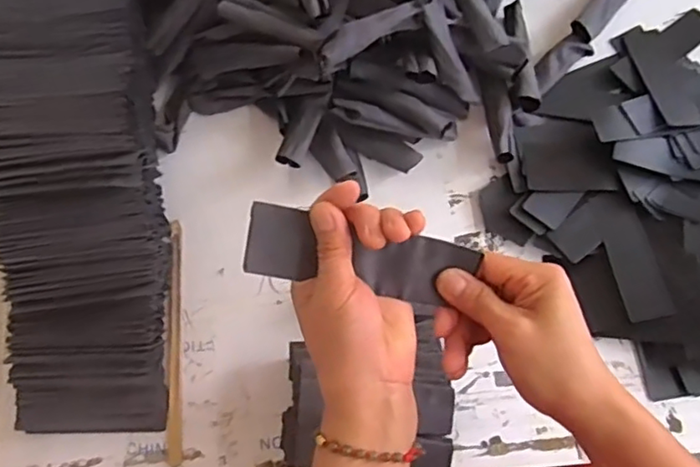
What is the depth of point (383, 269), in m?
0.387
